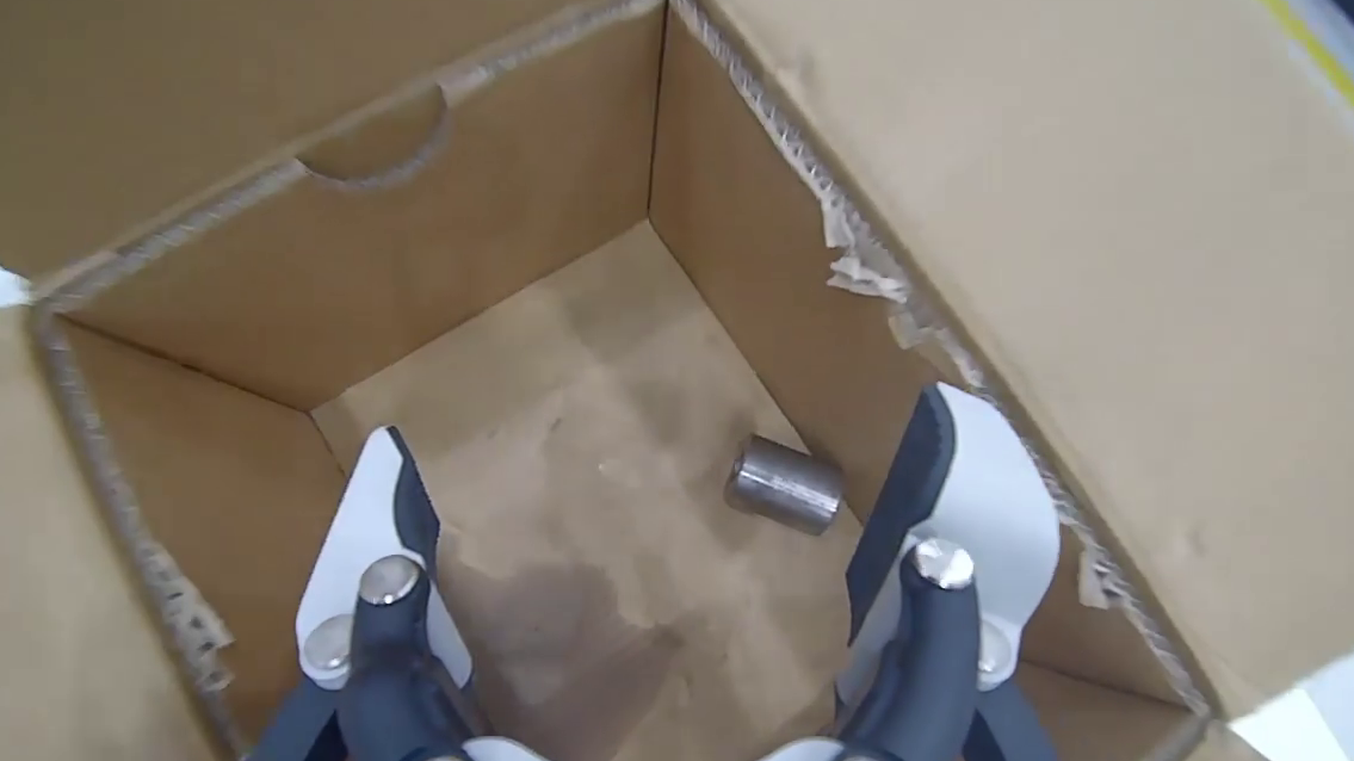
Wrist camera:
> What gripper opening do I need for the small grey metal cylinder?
3.7 cm
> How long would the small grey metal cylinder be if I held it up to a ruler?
5.8 cm
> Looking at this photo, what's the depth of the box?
27.5 cm
